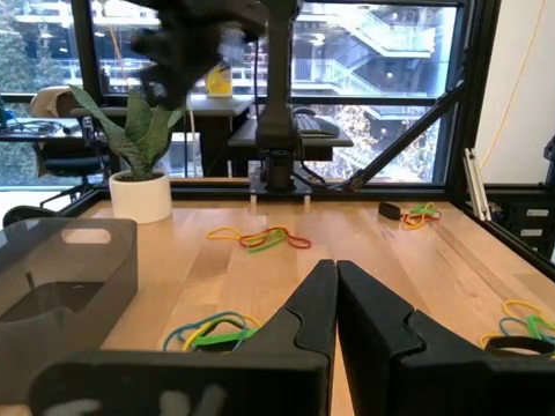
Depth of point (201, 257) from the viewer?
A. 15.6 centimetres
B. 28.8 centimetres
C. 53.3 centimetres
C.
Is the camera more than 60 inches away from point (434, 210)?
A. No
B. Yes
A.
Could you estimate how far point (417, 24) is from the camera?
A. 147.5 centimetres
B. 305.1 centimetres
B.
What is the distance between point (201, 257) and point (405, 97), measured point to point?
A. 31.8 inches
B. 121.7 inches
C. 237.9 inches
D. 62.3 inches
B.
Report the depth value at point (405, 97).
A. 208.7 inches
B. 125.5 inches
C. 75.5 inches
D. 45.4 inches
B.
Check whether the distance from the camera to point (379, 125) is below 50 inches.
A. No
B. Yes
A.
